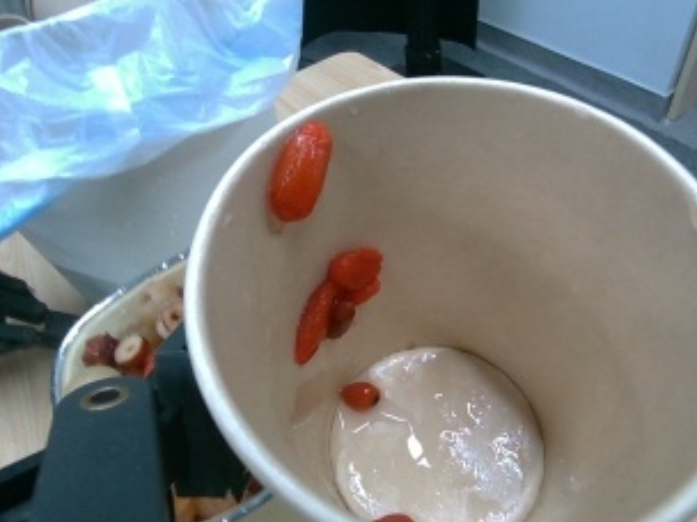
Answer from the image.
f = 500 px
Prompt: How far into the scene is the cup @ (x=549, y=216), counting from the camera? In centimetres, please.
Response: Looks like 11 cm.

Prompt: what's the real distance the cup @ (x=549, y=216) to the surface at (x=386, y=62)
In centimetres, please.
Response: Best guess: 173 cm.

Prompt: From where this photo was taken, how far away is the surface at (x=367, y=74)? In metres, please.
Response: 0.65 m or so.

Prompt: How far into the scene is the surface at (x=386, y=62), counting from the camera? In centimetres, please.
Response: 170 cm from the camera.

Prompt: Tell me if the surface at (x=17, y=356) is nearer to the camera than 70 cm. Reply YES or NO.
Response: YES

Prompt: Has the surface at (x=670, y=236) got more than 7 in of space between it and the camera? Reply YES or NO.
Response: NO

